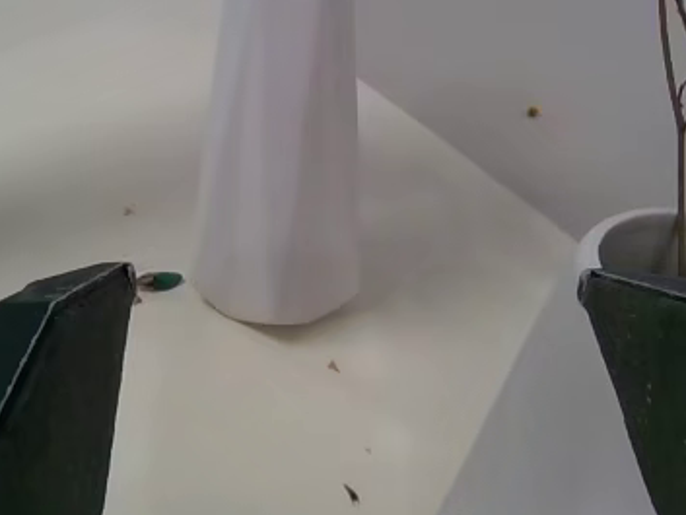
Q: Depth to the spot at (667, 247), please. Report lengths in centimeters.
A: about 17.8 cm
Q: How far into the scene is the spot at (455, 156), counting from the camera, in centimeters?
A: about 48.9 cm
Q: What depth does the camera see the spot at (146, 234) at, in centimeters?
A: about 39.5 cm
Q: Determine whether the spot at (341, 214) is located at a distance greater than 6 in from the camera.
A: yep
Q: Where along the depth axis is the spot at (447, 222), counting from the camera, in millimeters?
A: about 433 mm
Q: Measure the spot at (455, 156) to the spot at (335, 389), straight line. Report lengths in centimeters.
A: about 21.2 cm
